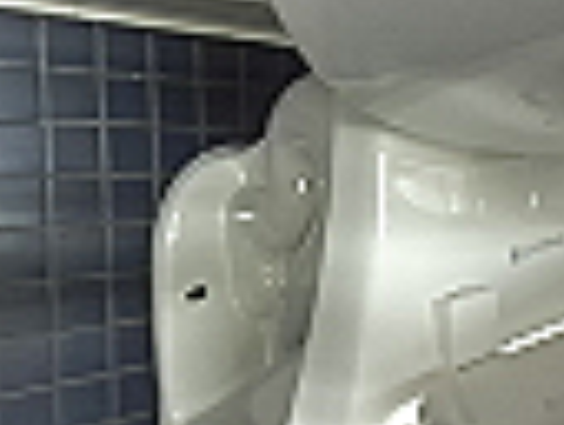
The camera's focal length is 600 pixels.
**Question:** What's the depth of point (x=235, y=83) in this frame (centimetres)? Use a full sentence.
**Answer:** The camera sees point (x=235, y=83) at a depth of 75.0 cm.

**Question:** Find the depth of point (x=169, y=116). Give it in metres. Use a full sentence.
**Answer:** Seen from the camera, point (x=169, y=116) lies at a depth of 0.705 m.

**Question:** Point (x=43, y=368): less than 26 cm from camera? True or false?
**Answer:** false

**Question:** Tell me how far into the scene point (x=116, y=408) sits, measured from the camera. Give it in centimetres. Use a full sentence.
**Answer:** Looking through the camera, point (x=116, y=408) is about 67.4 cm away.

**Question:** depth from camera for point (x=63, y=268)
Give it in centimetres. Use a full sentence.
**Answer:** The distance between the lens and point (x=63, y=268) is 65.6 cm.

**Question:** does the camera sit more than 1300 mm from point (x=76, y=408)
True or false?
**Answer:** false

